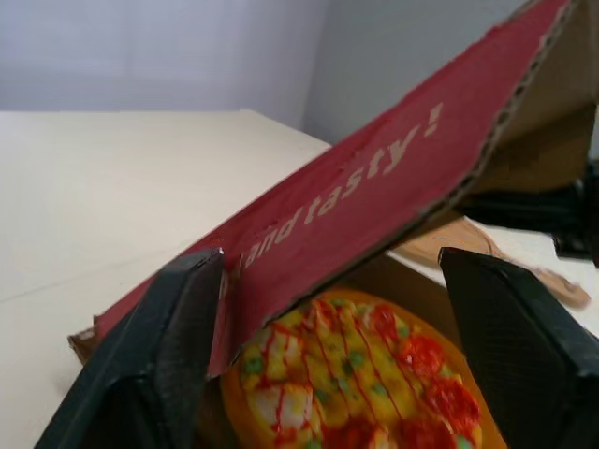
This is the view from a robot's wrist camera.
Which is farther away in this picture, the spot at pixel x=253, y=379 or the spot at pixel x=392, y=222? The spot at pixel x=253, y=379
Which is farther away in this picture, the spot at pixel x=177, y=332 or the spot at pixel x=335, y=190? The spot at pixel x=335, y=190
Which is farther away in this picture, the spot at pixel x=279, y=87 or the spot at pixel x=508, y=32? The spot at pixel x=279, y=87
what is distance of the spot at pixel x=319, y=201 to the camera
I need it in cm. 10.2 cm
